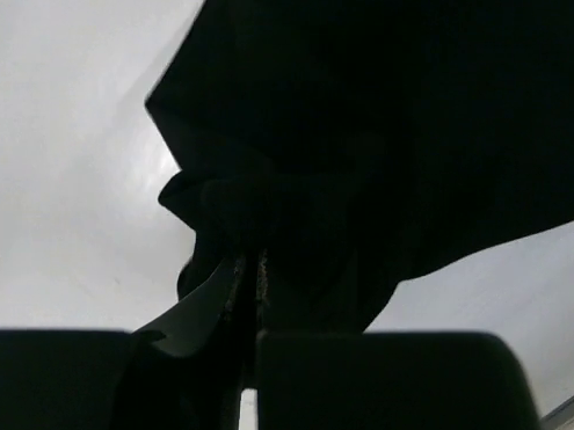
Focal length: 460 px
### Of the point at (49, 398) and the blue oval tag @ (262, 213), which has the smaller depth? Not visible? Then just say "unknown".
unknown

### Estimate depth: the clothing @ (400, 101). Not visible? Then just say "unknown".
9.1 inches.

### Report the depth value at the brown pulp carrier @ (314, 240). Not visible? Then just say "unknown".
unknown

